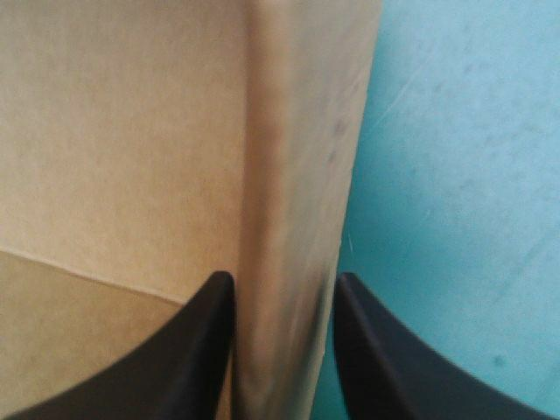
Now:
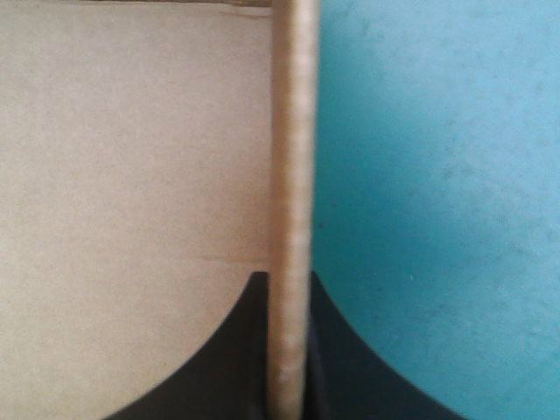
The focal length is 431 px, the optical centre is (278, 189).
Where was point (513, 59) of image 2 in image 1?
out of view
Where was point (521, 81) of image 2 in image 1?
out of view
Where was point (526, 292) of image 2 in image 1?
[544, 163]
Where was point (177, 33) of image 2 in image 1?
out of view
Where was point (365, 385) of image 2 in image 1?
on the gripper
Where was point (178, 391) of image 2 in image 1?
on the gripper
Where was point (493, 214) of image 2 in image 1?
[514, 96]
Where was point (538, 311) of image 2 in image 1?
[555, 179]
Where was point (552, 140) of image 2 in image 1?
out of view
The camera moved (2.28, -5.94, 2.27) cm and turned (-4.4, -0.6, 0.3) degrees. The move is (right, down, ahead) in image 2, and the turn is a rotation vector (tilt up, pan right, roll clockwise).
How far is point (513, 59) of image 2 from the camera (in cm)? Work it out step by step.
Match in image 1: out of view, so can't triangulate
Estimated depth ≈ 13.9 cm
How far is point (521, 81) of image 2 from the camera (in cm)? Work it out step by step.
Match in image 1: out of view, so can't triangulate
Estimated depth ≈ 13.9 cm
